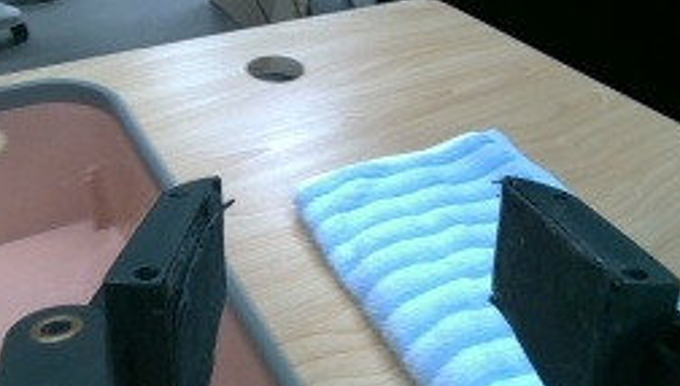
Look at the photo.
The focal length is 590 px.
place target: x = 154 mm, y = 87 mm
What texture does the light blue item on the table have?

Wavy, raised ridges

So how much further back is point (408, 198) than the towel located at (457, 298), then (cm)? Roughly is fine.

7 cm

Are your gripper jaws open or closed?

Open

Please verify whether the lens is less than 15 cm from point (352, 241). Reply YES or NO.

NO

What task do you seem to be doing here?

Handling a towel on a table

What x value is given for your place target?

154 mm

